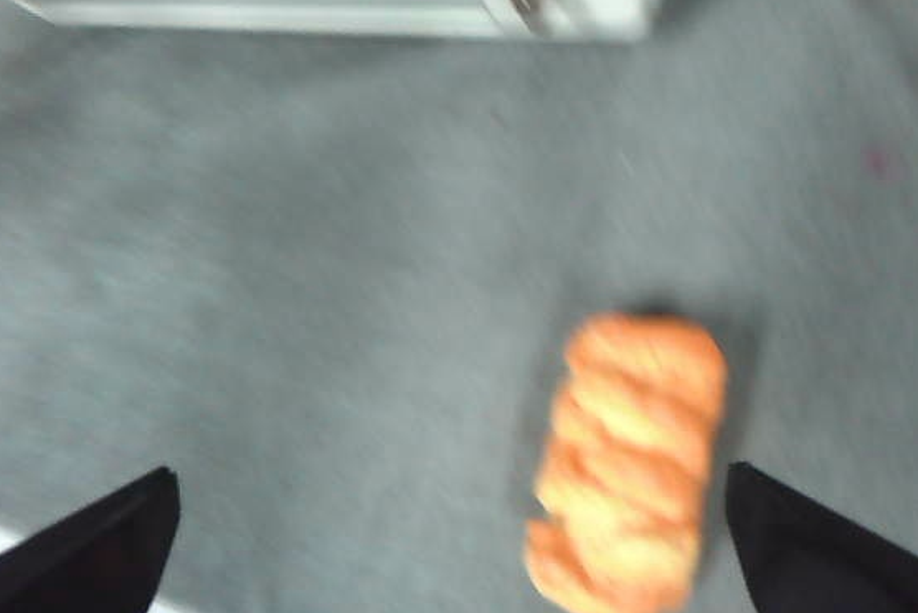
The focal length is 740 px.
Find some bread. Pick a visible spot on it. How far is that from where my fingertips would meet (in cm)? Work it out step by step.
Where the fingertips would meet: at (457, 488), depth ≈ 12.3 cm
Bread: at (628, 470), depth ≈ 26.0 cm
Ahead = object depth - fingertip depth = 26.0 - 12.3 = 13.7 cm
Right of the fingertips ≈ 6.1 cm
Down from the fingertips ≈ 2.6 cm
Distance = sqrt(ahead^2 + right^2 + down^2) = sqrt(13.7^2 + 6.1^2 + 2.6^2) = 15.2 cm
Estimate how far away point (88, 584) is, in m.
0.097
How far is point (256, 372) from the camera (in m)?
0.358
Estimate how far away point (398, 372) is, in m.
0.331
